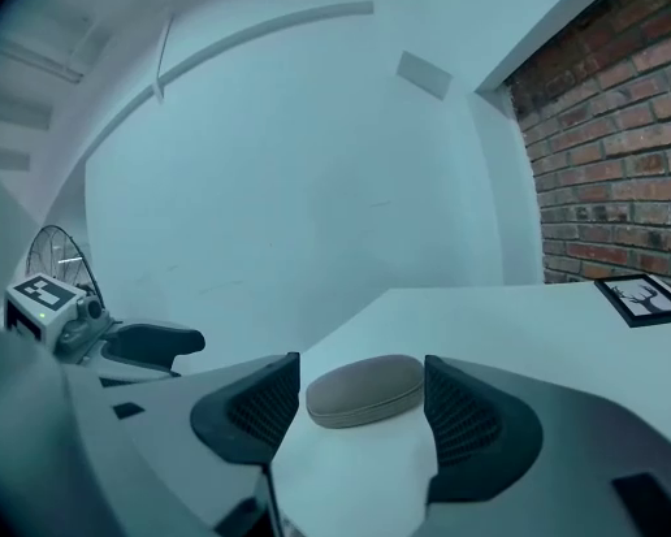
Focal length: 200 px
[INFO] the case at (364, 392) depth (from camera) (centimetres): 21
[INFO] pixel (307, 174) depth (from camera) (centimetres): 72
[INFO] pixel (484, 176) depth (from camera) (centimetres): 52
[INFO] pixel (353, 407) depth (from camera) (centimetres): 21
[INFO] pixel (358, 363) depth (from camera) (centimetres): 26
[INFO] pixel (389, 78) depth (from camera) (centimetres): 60
